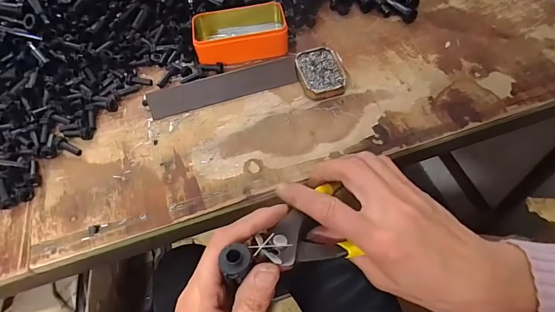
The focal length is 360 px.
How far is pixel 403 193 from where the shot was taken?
25.1cm

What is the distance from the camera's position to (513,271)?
0.240 metres

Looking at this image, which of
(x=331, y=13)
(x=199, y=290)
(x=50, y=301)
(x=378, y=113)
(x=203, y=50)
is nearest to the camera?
(x=199, y=290)

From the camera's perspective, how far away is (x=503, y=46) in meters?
0.525

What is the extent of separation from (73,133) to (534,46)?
0.667 meters

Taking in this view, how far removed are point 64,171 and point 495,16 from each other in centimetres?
67.1

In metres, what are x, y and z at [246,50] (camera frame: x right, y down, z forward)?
(-0.047, -0.164, 0.556)

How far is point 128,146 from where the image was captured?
1.605 ft

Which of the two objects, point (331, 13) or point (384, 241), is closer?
point (384, 241)

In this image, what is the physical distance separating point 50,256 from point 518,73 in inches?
25.22

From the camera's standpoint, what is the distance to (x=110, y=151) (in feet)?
1.596

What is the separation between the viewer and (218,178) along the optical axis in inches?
17.92

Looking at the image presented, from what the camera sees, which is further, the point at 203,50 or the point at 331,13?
the point at 331,13

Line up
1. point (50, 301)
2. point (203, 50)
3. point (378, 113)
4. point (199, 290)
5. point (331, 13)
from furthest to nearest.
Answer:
point (50, 301) → point (331, 13) → point (203, 50) → point (378, 113) → point (199, 290)

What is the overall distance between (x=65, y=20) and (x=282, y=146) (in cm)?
42.3

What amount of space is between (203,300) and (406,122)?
366 mm

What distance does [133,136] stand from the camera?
1.635 feet

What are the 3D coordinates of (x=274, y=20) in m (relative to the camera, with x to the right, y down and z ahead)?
(-0.005, -0.216, 0.576)

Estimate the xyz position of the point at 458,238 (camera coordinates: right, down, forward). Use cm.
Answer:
(12.3, 5.6, 24.4)

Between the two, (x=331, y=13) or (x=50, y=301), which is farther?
(x=50, y=301)

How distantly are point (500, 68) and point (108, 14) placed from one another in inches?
24.15

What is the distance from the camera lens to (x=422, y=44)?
55.1cm

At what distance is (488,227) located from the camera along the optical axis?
96.0 centimetres
